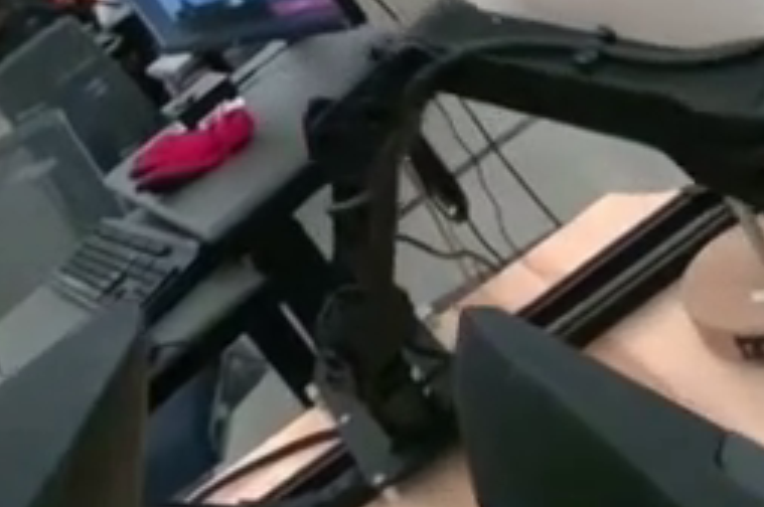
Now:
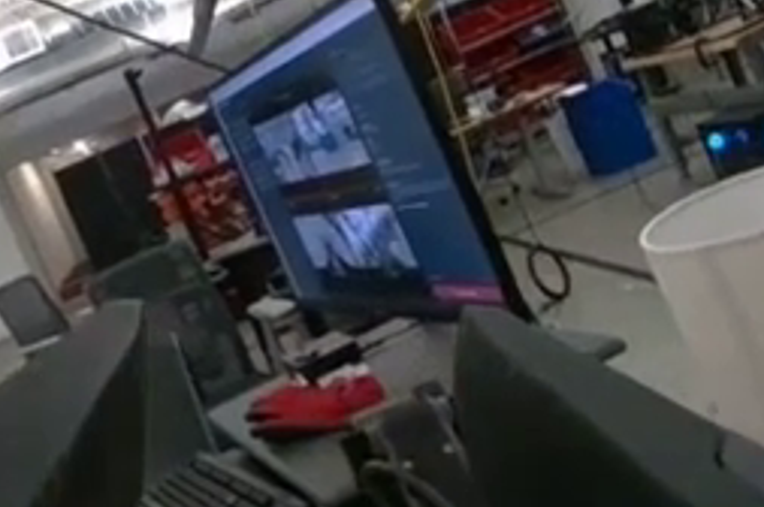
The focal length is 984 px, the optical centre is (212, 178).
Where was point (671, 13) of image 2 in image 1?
out of view
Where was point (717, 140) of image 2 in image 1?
out of view
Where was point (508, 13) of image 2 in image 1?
out of view
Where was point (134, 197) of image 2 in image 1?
out of view
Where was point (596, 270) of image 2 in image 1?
out of view
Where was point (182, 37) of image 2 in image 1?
out of view
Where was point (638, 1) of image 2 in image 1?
out of view
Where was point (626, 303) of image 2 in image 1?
out of view
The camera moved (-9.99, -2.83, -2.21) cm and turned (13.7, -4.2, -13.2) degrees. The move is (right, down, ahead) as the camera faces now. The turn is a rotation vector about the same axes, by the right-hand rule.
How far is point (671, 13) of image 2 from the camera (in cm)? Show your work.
In image 1: out of view, so can't triangulate
Depth ≈ 560.1 cm
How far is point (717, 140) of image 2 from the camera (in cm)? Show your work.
In image 1: out of view, so can't triangulate
Depth ≈ 509.9 cm
